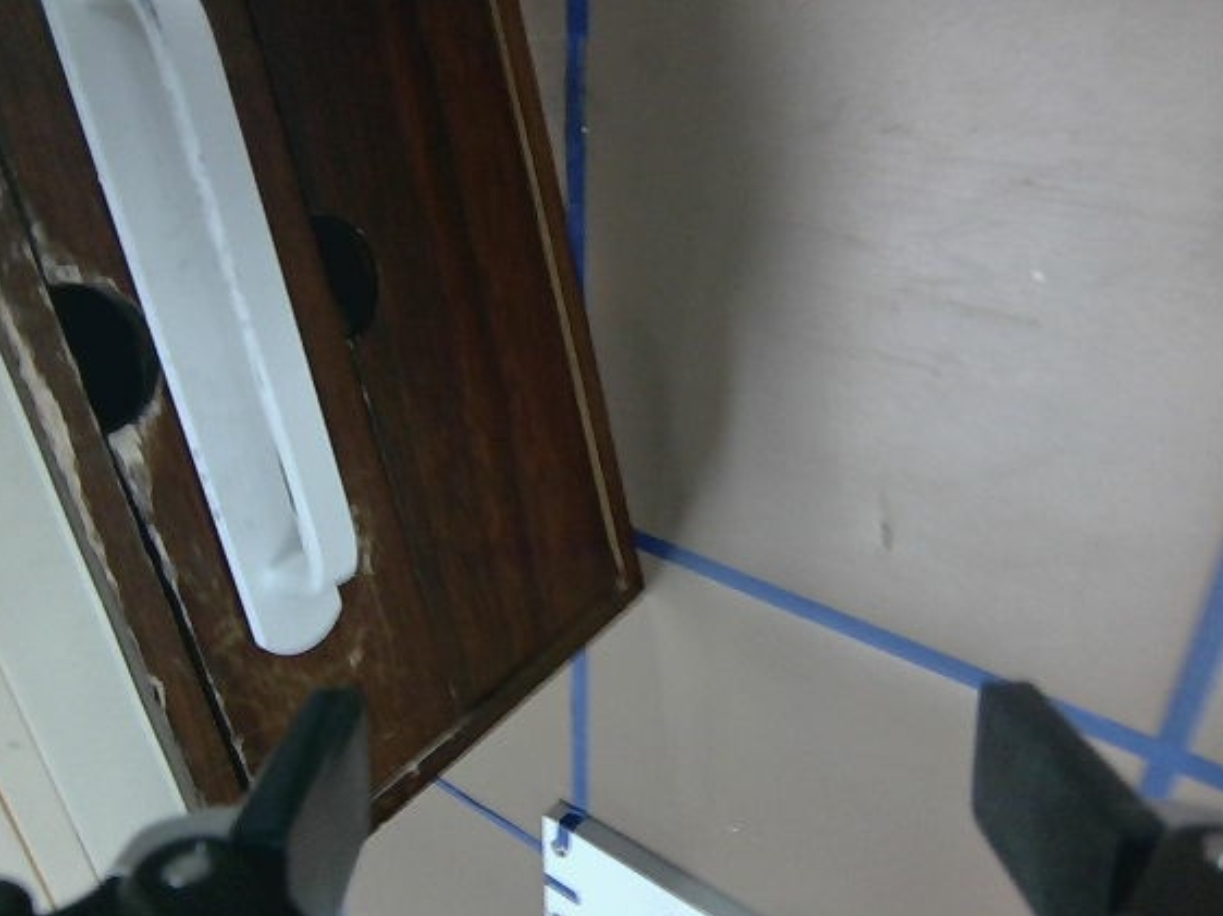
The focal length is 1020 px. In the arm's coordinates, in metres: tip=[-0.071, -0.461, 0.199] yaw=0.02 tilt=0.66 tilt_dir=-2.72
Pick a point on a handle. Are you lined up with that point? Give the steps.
Handle: at (133, 38)
Going straight down, the gripper lands at: (1035, 333)
Error right in the picture ~ -0.171 m
Error up in the picture ~ 0.089 m
Picture right, in the arm's axes = (cos(yaw), sin(yaw)) = (cos(0.02), sin(0.02)) = (1.000, 0.020)
Picture up, in the arm's axes = (-sin(yaw), cos(yaw)) = (-0.020, 1.000)
Move = error right * picture right + error up * picture up = -0.171 * (1.000, 0.020) + 0.089 * (-0.020, 1.000) = (-0.173, 0.086) m
New position = tip + move = (-0.071, -0.461) + (-0.173, 0.086) = (-0.244, -0.375) m
Distance to move = sqrt((-0.173)**2 + 0.086**2) = 0.193 m
Lined up (within 0.02 m)? 0.193 >= 0.02, so no
